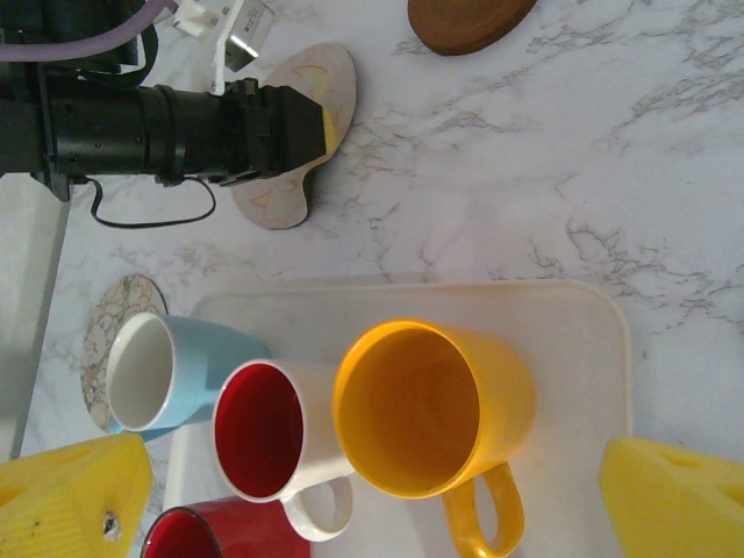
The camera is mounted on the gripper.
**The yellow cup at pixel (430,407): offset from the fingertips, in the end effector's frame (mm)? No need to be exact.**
36 to the right, 127 down, 168 forward

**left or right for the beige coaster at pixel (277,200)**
left

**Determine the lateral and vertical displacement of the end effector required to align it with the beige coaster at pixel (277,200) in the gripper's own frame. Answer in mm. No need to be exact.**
92 to the left, 36 down

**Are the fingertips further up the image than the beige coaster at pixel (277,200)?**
no

